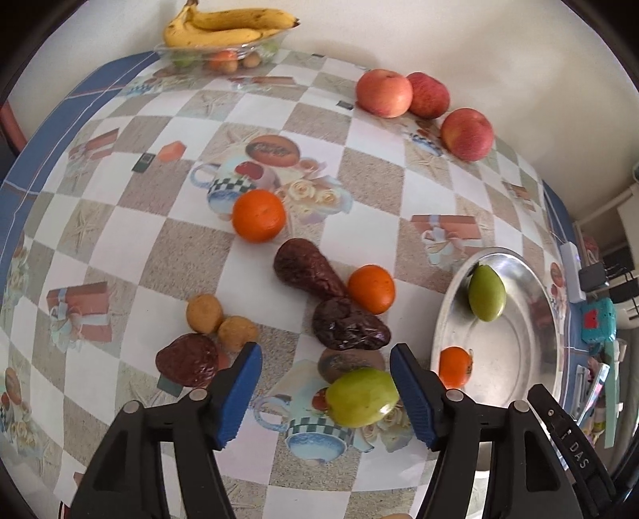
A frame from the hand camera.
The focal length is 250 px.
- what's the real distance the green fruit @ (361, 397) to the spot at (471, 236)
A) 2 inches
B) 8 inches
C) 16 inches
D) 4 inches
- B)
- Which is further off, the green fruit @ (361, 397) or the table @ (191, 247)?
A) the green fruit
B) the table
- B)
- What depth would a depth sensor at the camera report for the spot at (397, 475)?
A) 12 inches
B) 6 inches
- B)
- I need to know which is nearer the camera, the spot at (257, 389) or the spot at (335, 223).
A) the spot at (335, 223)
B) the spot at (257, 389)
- B)
